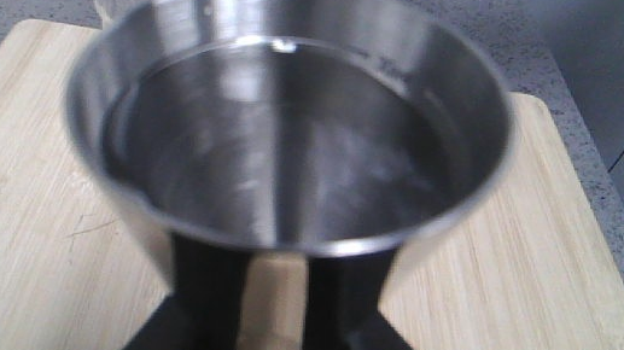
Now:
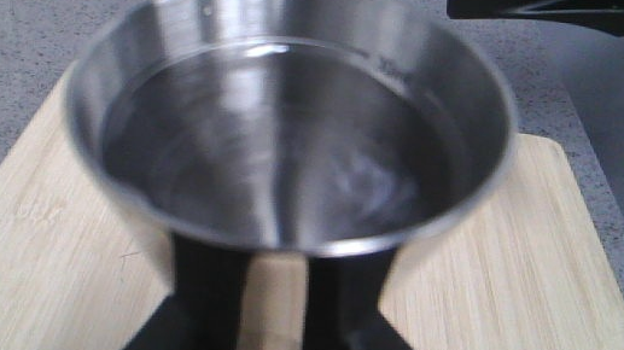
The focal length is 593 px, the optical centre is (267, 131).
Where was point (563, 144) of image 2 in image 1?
[546, 101]
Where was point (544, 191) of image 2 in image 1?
[529, 150]
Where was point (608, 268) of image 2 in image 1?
[598, 229]
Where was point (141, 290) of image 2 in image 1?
[92, 272]
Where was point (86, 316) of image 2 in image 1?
[30, 303]
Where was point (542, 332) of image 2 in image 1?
[530, 300]
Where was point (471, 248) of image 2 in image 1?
hidden
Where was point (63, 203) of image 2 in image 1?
[4, 178]
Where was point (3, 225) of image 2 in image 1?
out of view
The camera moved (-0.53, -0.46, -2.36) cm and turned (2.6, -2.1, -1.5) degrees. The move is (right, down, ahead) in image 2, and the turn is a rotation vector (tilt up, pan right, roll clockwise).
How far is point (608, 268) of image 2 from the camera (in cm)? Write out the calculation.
Same point in image 1: (598, 229)
Lens distortion: small
With the camera's turn undone = (598, 229) rotated by (-2.6, 2.1, 1.5) degrees = (627, 269)
Disparity in x = 627 − 608 = 19 px
Pixels from centre = 627 − 267 = 360 px
Depth = (focal length × move right − pixels from centre × move ahead) / disparity = (593 × (-0.53) − 360 × (-2.36)) / 19 = (-314.29 − (-849.6)) / 19 = 535.31 / 19 = 28.2 cm
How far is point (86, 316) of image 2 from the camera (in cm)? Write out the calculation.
Same point in image 1: (30, 303)
Lens distortion: small
With the camera's turn undone = (30, 303) rotated by (-2.6, 2.1, 1.5) degrees = (47, 324)
Disparity in x = 47 − 86 = -39 px
Pixels from centre = 47 − 267 = -220 px
Depth = (focal length × move right − pixels from centre × move ahead) / disparity = (593 × (-0.53) − (-220) × (-2.36)) / (-39) = (-314.29 − 519.2) / (-39) = -833.49 / (-39) = 21.4 cm
